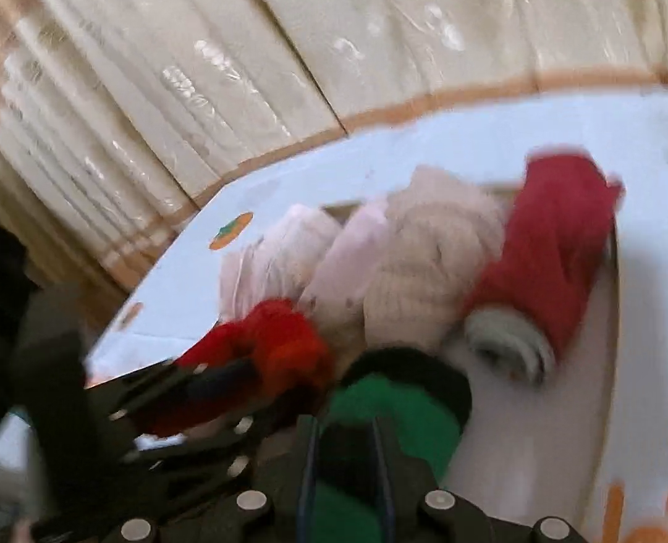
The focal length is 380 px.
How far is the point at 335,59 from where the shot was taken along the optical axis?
1.681ft

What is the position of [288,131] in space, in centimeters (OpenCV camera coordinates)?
(-8.1, -25.6, 65.4)

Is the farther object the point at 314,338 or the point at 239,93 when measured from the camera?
the point at 239,93

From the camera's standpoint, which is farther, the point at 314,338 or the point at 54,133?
the point at 54,133

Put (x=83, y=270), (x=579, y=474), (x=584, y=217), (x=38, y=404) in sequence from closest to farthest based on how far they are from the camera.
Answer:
(x=38, y=404) < (x=579, y=474) < (x=584, y=217) < (x=83, y=270)

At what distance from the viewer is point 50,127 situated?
76.4 centimetres

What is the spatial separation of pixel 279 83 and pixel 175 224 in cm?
48.9

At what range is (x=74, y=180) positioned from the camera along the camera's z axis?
928 mm

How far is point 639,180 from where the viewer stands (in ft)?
0.776

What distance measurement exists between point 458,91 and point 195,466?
538mm

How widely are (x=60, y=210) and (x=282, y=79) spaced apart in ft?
3.518

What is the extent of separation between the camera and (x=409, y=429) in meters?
0.151

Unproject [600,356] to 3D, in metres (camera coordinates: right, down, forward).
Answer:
(0.145, 0.041, 0.166)

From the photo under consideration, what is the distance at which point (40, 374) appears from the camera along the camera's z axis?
0.323ft

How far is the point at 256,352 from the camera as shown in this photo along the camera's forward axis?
9.15 inches

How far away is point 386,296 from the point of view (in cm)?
22.7

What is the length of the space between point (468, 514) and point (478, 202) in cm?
21.5
